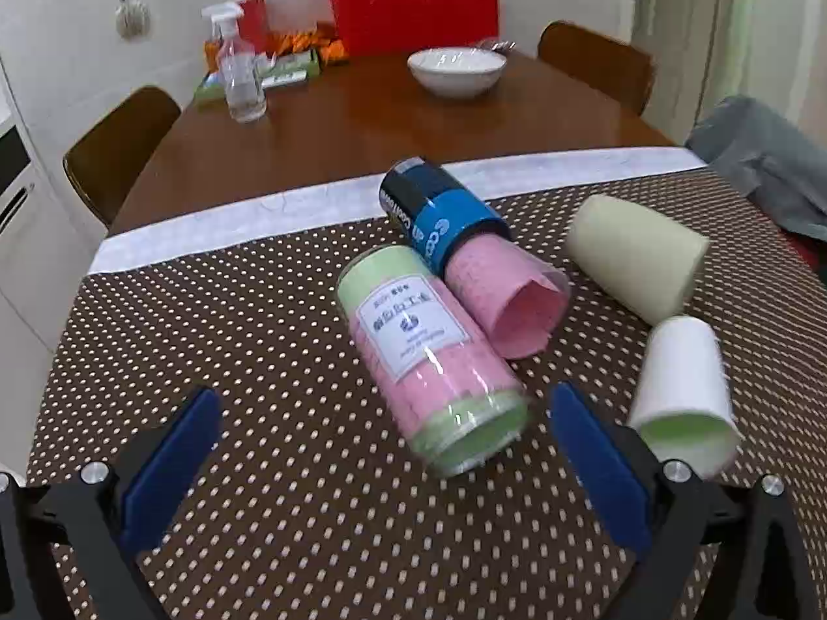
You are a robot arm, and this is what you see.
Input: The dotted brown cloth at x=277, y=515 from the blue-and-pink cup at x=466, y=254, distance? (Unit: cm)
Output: The direct distance between the dotted brown cloth and the blue-and-pink cup at x=466, y=254 works out to 20.4 cm.
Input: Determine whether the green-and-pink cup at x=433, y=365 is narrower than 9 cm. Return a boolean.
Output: True
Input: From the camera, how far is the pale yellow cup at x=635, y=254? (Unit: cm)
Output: The distance from the camera to the pale yellow cup at x=635, y=254 comes out to 24.0 cm.
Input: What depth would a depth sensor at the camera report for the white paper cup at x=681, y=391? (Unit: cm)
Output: Relative to the camera, the white paper cup at x=681, y=391 sits at a depth of 15.9 cm.
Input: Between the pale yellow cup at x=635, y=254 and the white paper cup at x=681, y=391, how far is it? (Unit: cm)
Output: The 3D distance between the white paper cup at x=681, y=391 and the pale yellow cup at x=635, y=254 comes to 11.2 cm.
